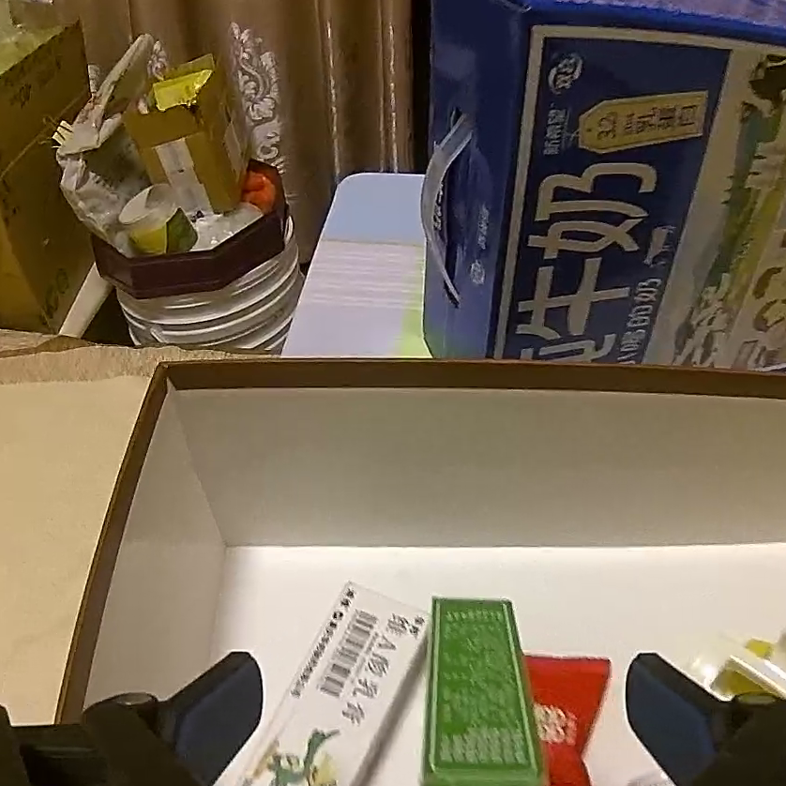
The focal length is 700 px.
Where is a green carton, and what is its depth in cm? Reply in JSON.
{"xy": [480, 768], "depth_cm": 15.8}
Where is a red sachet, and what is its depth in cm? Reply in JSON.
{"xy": [568, 687], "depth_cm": 26.4}
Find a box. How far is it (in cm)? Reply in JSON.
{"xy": [688, 172], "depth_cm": 26.3}
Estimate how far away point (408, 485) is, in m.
0.285
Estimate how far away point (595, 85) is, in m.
0.219
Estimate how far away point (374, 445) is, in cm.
26.4
